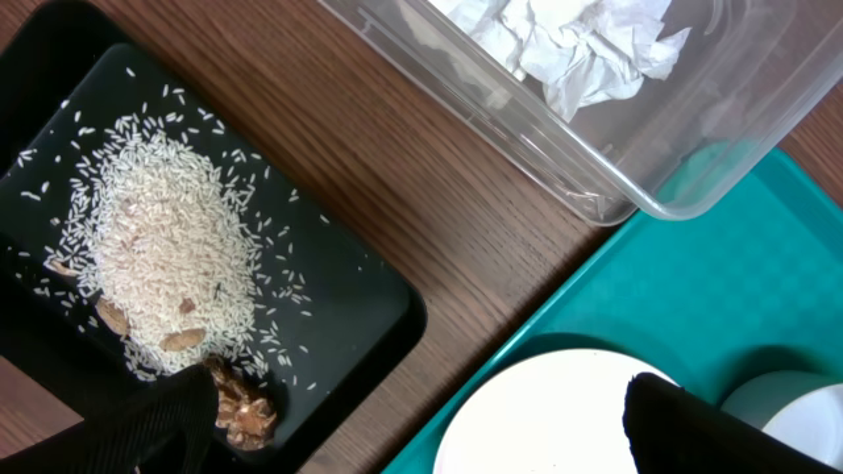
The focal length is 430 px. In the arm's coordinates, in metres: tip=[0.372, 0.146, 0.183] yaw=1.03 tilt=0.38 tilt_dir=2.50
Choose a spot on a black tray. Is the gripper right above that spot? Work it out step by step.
Black tray: at (62, 61)
Going straight down, the gripper lands at: (410, 266)
Error right in the picture ≈ -0.207 m
Error up in the picture ≈ 0.124 m
Picture right, in the arm's axes = (cos(yaw), sin(yaw)) = (cos(1.03), sin(1.03)) = (0.515, 0.857)
Picture up, in the arm's axes = (-sin(yaw), cos(yaw)) = (-0.857, 0.515)
Move = error right × picture right + error up × picture up = -0.207 × (0.515, 0.857) + 0.124 × (-0.857, 0.515) = (-0.213, -0.114) m
Goal = tip + move = (0.372, 0.146) + (-0.213, -0.114) = (0.159, 0.032) m
Distance to move = √((-0.213)² + (-0.114)²) = 0.242 m
Lined up (within 0.02 m)? 0.242 ≥ 0.02, so no
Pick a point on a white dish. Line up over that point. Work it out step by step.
White dish: at (536, 425)
Going straight down, the gripper lands at: (410, 266)
Error right in the picture ≈ 0.087 m
Error up in the picture ≈ -0.110 m
Picture right, in the arm's axes = (cos(yaw), sin(yaw)) = (cos(1.03), sin(1.03)) = (0.515, 0.857)
Picture up, in the arm's axes = (-sin(yaw), cos(yaw)) = (-0.857, 0.515)
Move = error right × picture right + error up × picture up = 0.087 × (0.515, 0.857) + (-0.110) × (-0.857, 0.515) = (0.139, 0.018) m
Goal = tip + move = (0.372, 0.146) + (0.139, 0.018) = (0.511, 0.164) m
Distance to move = √(0.139² + 0.018²) = 0.140 m
Lined up before the move (within 0.02 m)? 0.140 ≥ 0.02, so no
